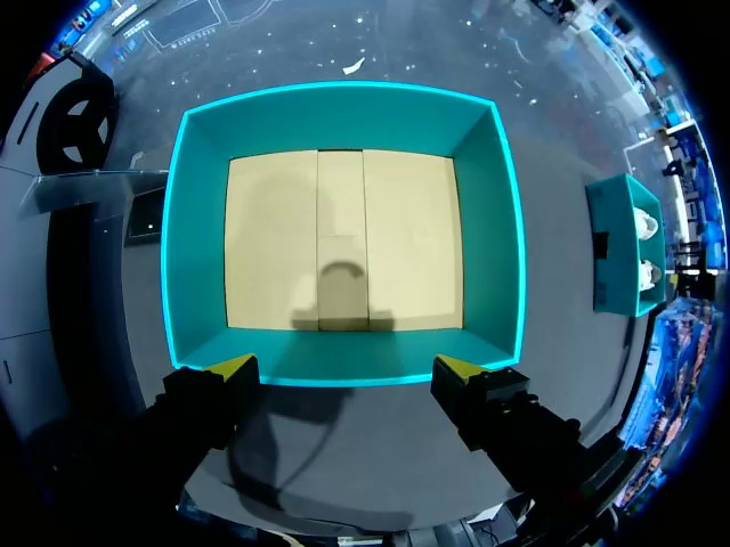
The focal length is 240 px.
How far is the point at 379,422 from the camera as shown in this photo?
13.37 inches

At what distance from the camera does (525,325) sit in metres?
0.348

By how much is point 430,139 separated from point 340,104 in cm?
13.9

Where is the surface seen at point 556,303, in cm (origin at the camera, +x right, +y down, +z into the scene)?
(38.9, 6.1, 35.0)

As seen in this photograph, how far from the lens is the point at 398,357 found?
24.4 cm

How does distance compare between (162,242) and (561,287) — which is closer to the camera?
(162,242)

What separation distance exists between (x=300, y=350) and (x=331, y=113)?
28.0 centimetres

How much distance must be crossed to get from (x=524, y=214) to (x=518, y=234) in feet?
0.662

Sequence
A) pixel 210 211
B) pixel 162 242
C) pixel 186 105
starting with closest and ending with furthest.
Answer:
pixel 162 242
pixel 210 211
pixel 186 105

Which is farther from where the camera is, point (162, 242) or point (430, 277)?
point (430, 277)

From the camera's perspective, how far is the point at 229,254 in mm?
324

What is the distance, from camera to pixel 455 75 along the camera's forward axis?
332 millimetres

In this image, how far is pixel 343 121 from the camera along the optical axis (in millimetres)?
257

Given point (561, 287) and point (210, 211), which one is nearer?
point (210, 211)

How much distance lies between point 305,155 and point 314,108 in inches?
3.90

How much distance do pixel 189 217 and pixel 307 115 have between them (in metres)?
0.185

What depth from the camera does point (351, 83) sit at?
0.640ft

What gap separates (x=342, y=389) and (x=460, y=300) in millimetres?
222

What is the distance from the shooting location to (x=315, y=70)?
32.2cm

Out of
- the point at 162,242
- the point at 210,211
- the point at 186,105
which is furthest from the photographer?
the point at 186,105

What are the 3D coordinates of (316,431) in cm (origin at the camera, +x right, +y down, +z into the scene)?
(-6.7, 26.5, 33.6)

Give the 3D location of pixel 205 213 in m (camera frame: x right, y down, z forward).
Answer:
(-0.200, -0.078, 0.269)

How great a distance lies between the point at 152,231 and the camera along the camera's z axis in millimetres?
319
